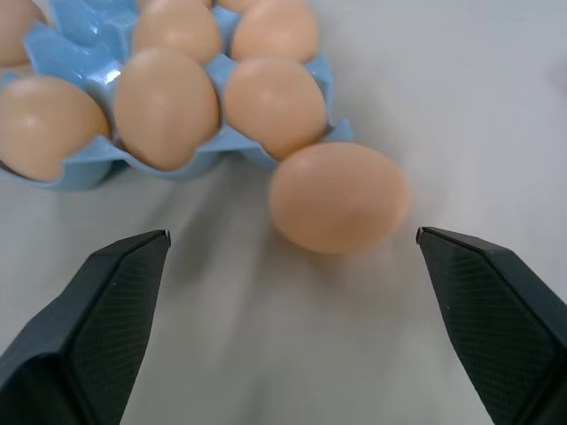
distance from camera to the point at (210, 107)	13 centimeters
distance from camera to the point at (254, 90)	12 centimeters
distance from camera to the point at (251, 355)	10 centimeters
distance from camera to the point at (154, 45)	14 centimeters
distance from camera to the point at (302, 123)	12 centimeters
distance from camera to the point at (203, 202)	14 centimeters
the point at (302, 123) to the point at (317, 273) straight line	5 centimeters
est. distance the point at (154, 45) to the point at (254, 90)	6 centimeters
